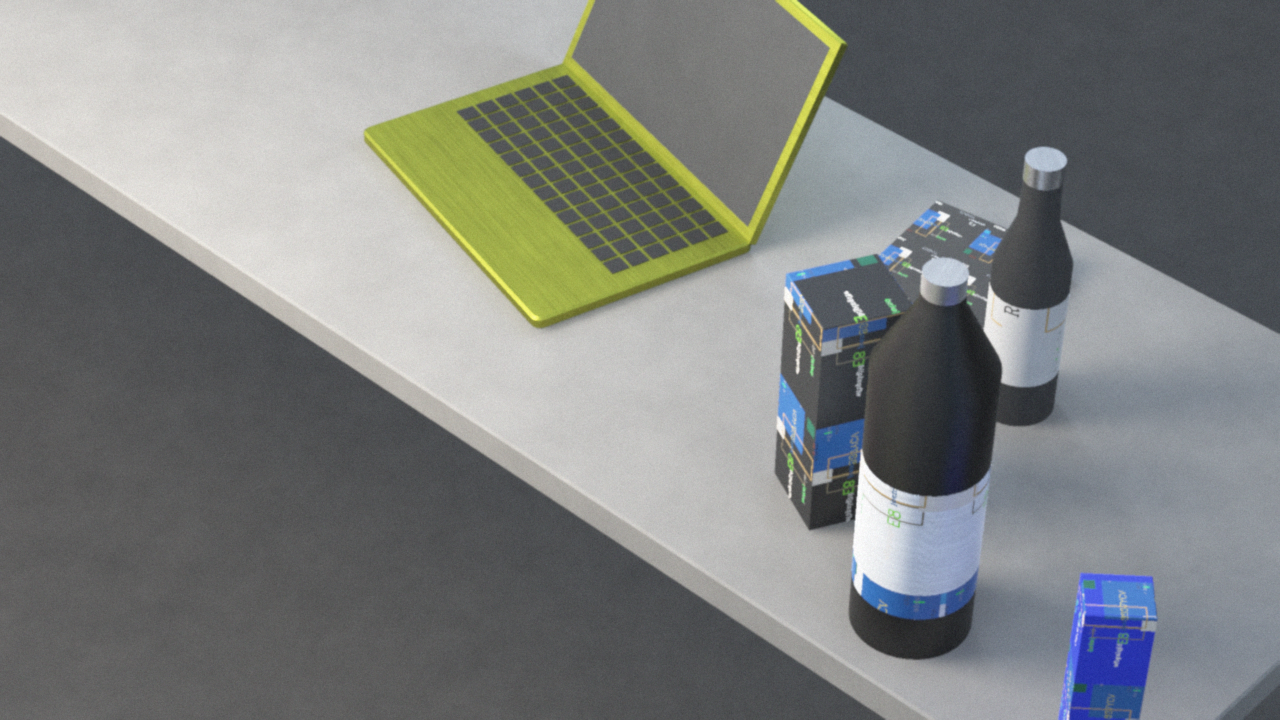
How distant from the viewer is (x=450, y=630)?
9.779 ft

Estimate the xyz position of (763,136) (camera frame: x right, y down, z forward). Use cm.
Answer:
(10.1, -18.2, 237.7)

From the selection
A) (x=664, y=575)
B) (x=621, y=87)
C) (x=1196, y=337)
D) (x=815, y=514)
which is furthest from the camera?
(x=664, y=575)

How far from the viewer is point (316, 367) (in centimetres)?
329.8

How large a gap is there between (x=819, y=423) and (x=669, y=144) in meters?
0.47

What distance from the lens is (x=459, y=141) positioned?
2489 millimetres

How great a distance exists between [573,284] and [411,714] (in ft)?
2.33

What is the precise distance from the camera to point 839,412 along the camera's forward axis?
81.65 inches

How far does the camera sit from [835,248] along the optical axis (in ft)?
7.88

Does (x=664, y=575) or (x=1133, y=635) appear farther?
(x=664, y=575)

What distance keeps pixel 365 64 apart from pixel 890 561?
840 mm

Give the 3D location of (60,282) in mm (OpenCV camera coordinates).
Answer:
(-678, -91, 3410)

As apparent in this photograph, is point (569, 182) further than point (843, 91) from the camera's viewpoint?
No

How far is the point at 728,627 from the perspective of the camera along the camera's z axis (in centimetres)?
298.9

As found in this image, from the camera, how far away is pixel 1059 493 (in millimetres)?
2176

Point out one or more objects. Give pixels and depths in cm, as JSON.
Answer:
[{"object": "box", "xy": [829, 381], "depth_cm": 205.1}, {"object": "bottle", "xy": [1031, 294], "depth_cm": 215.0}]

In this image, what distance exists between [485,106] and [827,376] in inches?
23.47

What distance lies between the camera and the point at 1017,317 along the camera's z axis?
2.17 meters
